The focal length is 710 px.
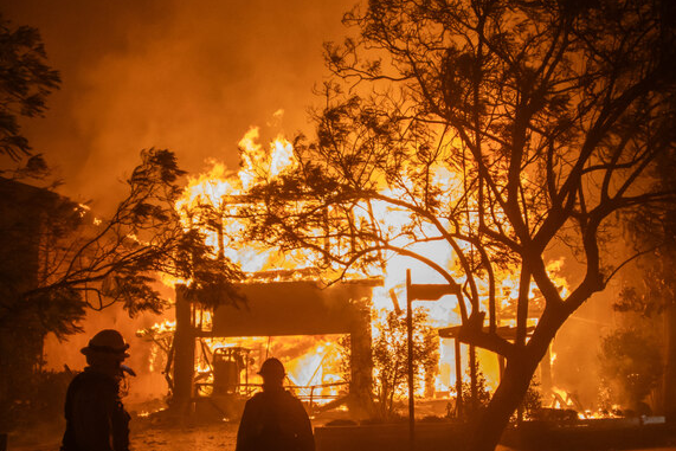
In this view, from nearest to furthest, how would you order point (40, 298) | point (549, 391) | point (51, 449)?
1. point (40, 298)
2. point (51, 449)
3. point (549, 391)

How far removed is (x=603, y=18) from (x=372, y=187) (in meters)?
5.11

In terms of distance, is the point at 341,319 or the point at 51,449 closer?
the point at 51,449

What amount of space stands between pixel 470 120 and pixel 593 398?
22860mm

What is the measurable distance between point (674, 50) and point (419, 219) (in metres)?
5.65

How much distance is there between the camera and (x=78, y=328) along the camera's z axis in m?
12.3

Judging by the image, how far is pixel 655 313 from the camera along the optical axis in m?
23.1

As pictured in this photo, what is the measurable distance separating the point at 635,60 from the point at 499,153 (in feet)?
9.38

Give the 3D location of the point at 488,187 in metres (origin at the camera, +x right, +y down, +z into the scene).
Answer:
(2.86, -0.71, 13.87)

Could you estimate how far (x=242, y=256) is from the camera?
32212mm

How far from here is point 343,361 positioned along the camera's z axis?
22056mm

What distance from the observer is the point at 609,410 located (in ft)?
70.0

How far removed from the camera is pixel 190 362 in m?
28.4

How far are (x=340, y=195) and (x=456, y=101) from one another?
2809 mm

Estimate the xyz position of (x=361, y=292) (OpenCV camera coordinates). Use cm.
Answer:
(89, 261, 2740)

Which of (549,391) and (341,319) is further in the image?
(549,391)

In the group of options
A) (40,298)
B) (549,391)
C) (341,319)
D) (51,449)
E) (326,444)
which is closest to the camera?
(40,298)

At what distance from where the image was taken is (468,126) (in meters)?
13.6

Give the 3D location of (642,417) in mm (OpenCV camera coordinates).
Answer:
(8121, 5149, 19308)

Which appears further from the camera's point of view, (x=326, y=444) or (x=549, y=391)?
(x=549, y=391)

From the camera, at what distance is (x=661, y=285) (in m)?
21.1

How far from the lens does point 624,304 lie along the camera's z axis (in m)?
22.0

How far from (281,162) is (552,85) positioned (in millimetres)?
16856
